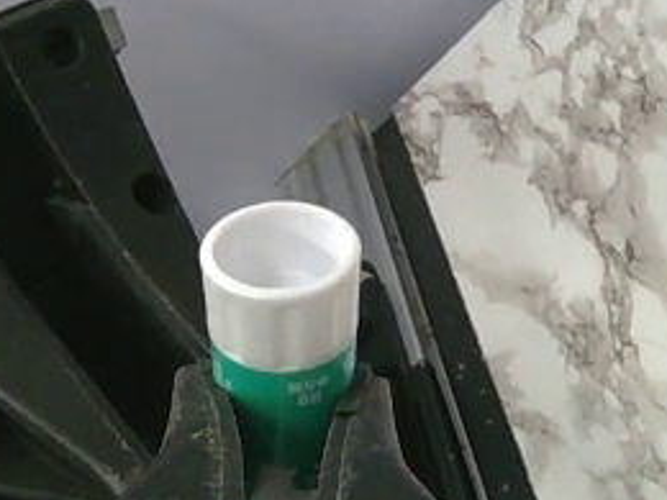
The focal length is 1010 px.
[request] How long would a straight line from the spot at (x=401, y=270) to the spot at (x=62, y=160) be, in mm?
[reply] 501
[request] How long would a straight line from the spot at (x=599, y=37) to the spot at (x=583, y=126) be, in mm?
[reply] 69
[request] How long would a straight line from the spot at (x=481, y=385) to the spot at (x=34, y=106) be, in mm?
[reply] 417
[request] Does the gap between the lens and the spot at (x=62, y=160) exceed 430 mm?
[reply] no
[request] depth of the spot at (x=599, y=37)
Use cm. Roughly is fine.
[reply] 63
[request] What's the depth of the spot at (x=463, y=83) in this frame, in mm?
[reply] 719
